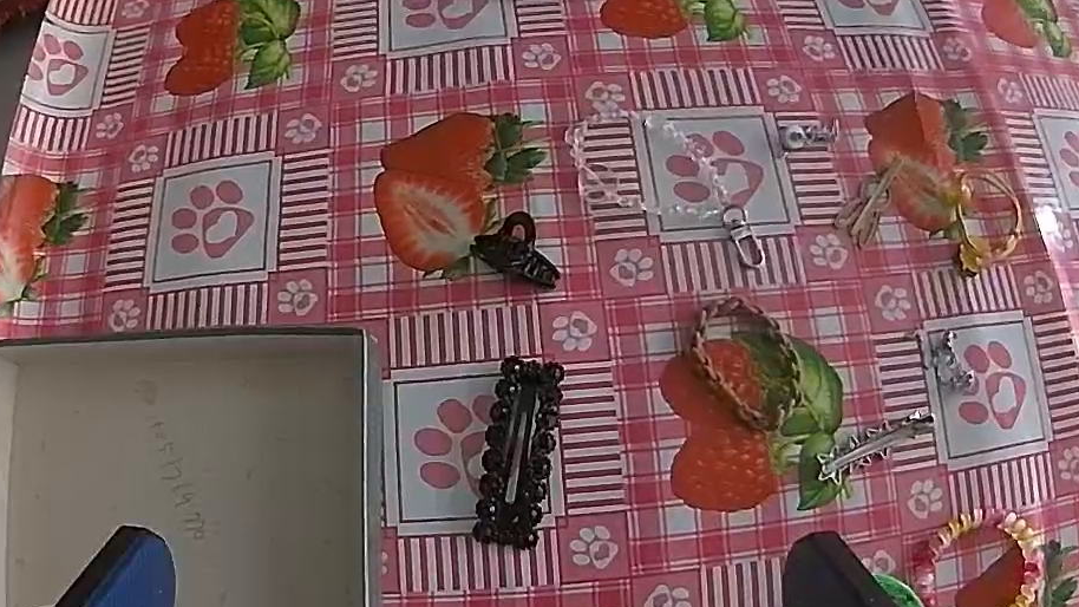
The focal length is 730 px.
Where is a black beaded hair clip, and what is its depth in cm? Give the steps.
Pixel: (521, 449)
Opposite edges: (507, 547), (530, 358)
Size in the image = sqrt((530 - 507)^2 + (547 - 358)^2) = 190 px
Physical size: about 8.0 cm
Distance from the camera = focal length * physical size / size in the image = 730 * 8.0 / 190 = 30.7 cm
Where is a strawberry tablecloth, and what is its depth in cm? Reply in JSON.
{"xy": [703, 14], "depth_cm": 36.0}
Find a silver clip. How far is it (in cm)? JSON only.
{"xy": [875, 445], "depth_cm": 28.6}
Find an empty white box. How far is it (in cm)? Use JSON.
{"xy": [184, 462], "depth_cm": 30.8}
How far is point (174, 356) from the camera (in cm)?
31.4
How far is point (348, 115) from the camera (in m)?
0.361
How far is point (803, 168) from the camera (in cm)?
32.8
